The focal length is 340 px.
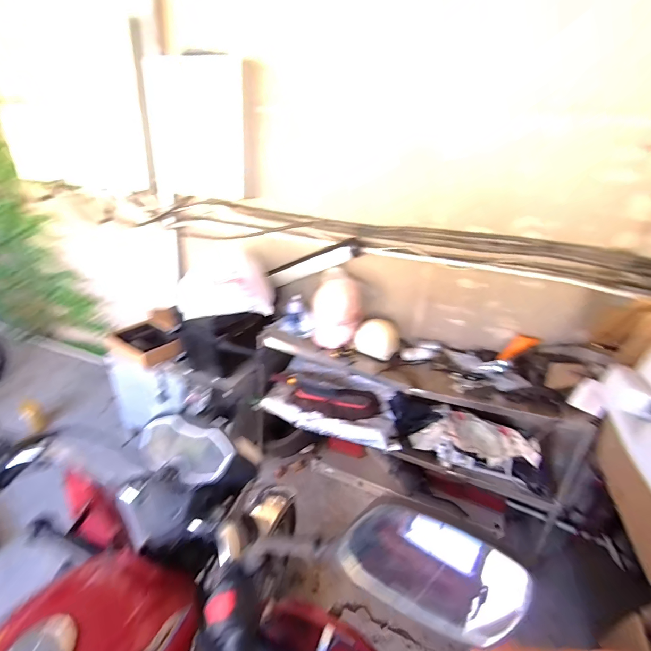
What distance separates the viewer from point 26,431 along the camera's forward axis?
195.5cm

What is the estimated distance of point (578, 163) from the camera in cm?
120.2

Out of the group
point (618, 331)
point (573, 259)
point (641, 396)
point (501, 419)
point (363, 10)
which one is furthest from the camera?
point (363, 10)

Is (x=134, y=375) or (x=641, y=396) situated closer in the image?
(x=641, y=396)

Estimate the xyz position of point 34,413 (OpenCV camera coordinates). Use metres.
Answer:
(-1.799, 0.544, 2.081)

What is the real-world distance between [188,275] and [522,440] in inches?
72.28

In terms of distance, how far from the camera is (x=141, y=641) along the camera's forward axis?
1.935 ft

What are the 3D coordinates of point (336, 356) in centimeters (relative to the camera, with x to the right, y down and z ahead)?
(5.5, 14.8, 160.6)

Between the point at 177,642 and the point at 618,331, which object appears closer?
the point at 177,642

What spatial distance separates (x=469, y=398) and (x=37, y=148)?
9.510 ft

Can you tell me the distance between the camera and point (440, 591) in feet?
1.85

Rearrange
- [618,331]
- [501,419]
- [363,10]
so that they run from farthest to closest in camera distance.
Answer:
[363,10] → [501,419] → [618,331]

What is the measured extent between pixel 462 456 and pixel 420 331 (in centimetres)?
64.3

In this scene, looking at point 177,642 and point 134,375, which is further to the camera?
point 134,375

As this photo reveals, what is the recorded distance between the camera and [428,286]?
1.72 meters

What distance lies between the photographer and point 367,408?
177.7 cm

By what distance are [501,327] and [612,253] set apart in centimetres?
51.4

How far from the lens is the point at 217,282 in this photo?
147.5 centimetres

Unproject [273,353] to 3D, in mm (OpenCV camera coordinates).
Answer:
(-291, 158, 1873)

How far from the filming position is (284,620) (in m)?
0.74

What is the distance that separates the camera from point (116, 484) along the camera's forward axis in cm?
72.7

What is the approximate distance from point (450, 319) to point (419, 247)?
1.355ft

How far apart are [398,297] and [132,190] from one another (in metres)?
1.77
